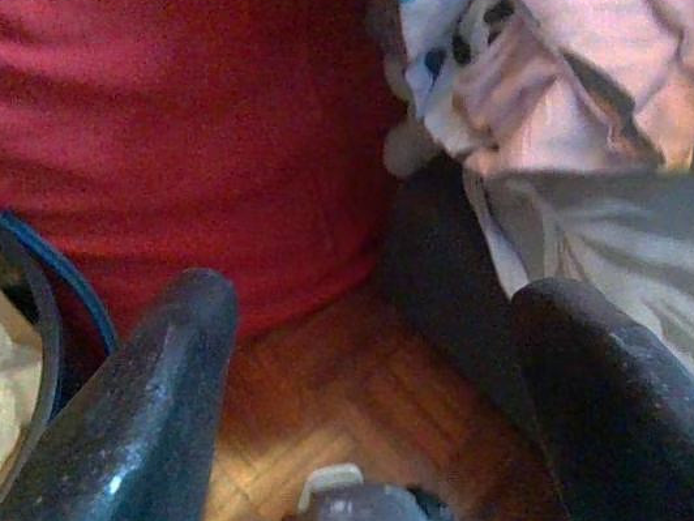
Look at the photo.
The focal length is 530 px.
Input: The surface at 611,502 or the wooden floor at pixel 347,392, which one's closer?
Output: The surface at 611,502 sits closer.
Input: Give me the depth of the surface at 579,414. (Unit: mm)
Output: 78 millimeters or so.
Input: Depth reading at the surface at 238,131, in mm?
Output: 382 millimeters from the camera.
